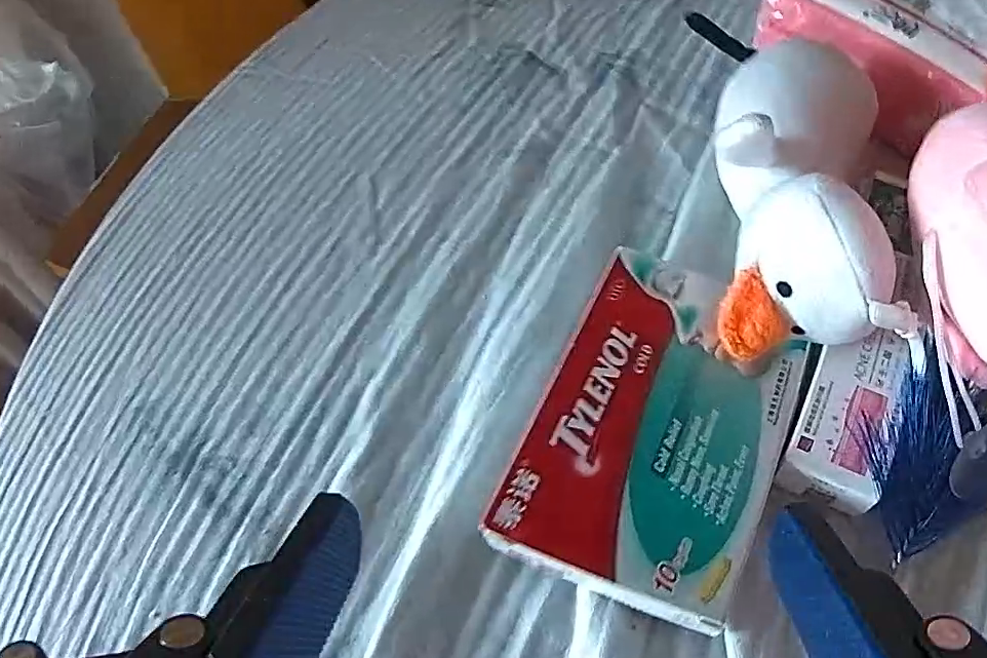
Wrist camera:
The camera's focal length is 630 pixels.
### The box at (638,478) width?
About 7 cm.

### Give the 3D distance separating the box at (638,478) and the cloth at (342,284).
About 14 cm.

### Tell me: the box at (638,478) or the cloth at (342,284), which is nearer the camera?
The box.

